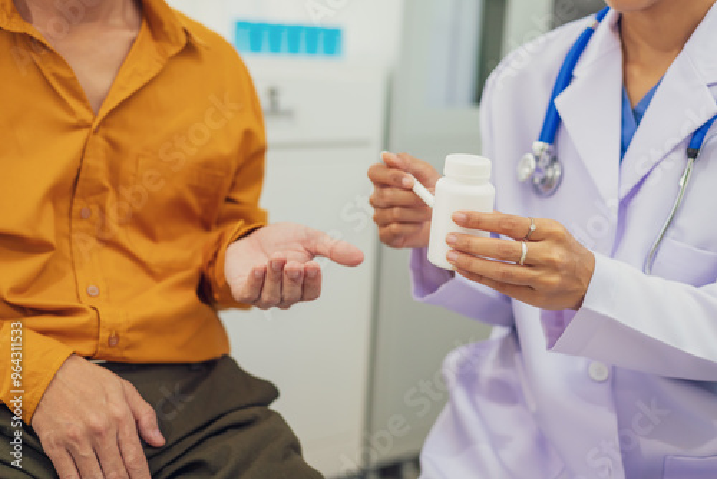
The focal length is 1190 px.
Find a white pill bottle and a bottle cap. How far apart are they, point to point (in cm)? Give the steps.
White pill bottle: pixel (459, 198), depth ≈ 108.0 cm
Bottle cap: pixel (468, 167), depth ≈ 107.3 cm
Offset in the image plane ≈ 2.9 cm
Depth offset = 108.0 − 107.3 = 0.7 cm
Total distance = √(offset in the image plane² + depth offset²) = √(2.9² + 0.7²) = 3.0 cm
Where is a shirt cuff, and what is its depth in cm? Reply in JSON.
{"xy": [220, 261], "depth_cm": 127.4}
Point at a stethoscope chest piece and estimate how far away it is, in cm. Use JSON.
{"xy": [541, 169], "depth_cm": 127.5}
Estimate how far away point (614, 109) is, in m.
1.267
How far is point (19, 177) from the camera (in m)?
1.172
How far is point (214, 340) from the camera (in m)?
1.292
